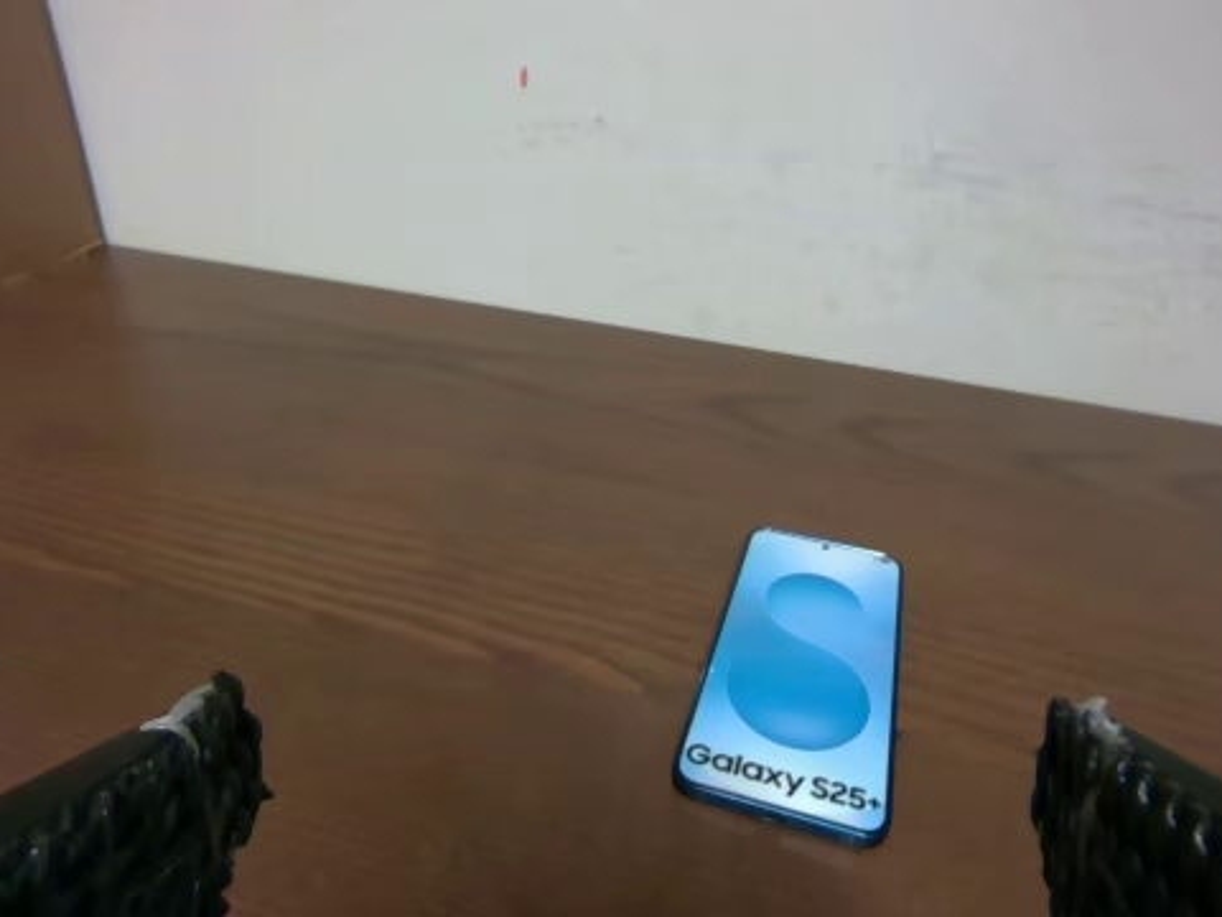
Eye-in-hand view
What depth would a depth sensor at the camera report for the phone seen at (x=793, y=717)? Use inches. 12.1 inches
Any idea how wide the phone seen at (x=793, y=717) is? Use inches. 2.9 inches
